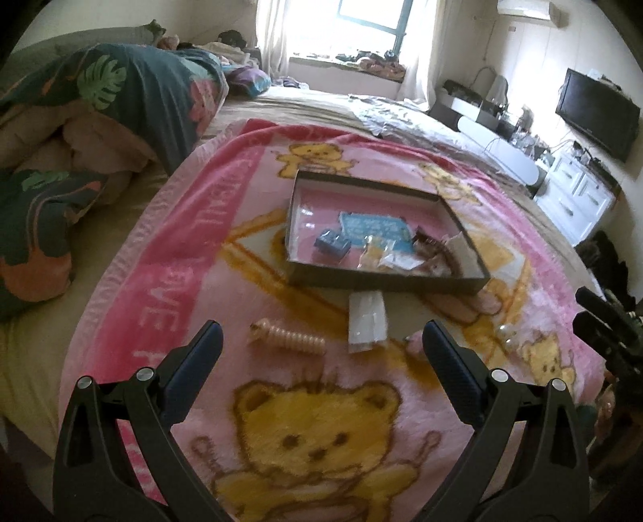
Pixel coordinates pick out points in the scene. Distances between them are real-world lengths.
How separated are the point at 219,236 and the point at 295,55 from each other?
9.212 feet

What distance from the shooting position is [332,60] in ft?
6.99

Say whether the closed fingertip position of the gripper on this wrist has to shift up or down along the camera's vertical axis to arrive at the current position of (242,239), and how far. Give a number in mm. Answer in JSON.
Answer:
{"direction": "up", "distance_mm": 58}

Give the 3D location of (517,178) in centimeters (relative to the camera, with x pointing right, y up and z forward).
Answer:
(147.7, 58.4, 136.4)

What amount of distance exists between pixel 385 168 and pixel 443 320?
1.404ft

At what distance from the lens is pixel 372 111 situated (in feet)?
3.74

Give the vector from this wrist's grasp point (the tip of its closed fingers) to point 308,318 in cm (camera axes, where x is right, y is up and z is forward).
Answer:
(-1.3, -3.3, 13.3)

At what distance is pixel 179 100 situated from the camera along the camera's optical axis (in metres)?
0.34

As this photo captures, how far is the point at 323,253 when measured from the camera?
1.100 feet

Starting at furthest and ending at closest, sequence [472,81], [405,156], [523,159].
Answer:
[472,81]
[523,159]
[405,156]

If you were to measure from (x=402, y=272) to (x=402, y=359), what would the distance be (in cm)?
10.7

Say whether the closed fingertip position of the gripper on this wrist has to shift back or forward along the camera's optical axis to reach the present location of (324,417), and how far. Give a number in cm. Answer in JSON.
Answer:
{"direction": "forward", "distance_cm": 5.3}

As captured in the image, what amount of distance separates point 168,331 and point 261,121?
0.61m

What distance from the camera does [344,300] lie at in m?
0.29

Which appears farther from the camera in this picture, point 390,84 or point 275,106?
point 390,84

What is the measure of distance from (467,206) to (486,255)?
184mm

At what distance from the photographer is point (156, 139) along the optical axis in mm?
328

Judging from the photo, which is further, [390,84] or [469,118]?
[390,84]

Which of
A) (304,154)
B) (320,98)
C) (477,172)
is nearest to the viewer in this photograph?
(304,154)

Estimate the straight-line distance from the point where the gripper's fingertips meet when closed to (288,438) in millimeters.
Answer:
125

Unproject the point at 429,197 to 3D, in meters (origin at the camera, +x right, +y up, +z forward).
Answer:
(0.221, 0.119, 0.464)

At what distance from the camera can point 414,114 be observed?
138.9 centimetres

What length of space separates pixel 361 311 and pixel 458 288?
16.0cm

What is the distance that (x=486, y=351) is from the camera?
0.833 ft

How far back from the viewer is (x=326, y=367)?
0.22m

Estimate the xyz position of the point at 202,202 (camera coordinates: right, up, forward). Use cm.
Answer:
(-20.1, 9.0, 37.9)

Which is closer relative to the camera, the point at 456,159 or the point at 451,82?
the point at 456,159
